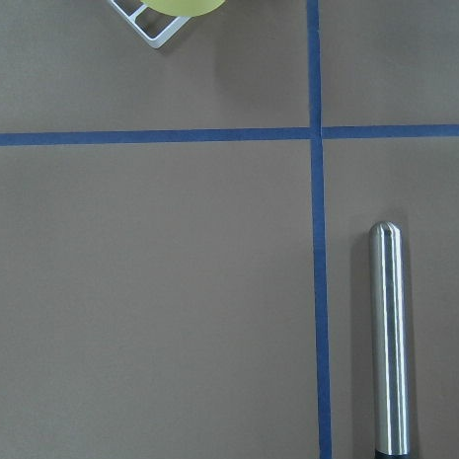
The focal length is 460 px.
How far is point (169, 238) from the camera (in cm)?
36.8
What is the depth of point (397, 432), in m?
0.34
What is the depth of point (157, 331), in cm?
36.5
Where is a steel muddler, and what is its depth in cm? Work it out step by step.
Position in the image: (388, 346)
Edges: (373, 348), (406, 347)
Apparent span = sqrt((406 - 373)**2 + (348 - 347)**2) = 33 px
Actual span ~ 2.5 cm
Depth = focal length * actual span / apparent span = 460 * 2.5 / 33 = 34.8 cm
